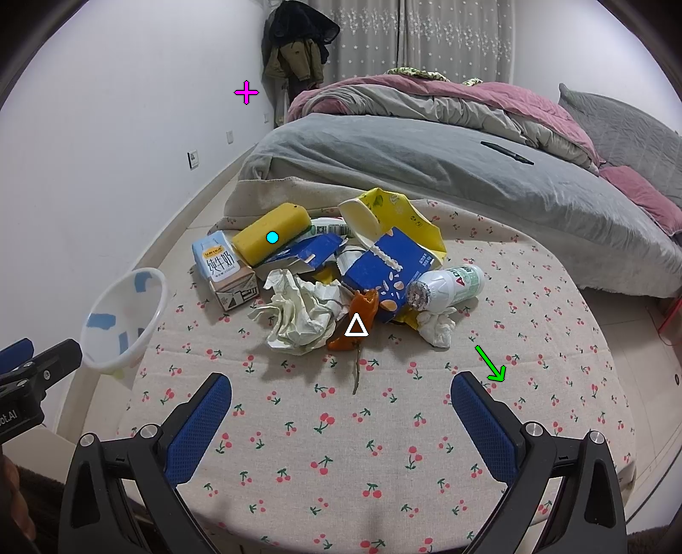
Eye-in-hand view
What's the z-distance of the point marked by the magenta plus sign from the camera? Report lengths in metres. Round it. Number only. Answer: 1.41
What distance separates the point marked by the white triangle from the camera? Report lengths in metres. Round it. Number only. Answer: 0.22
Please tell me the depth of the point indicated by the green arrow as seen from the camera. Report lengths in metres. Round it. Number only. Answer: 0.21
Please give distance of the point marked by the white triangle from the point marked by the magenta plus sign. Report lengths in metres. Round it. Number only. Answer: 2.09
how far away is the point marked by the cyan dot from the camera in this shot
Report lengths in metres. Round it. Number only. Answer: 0.27
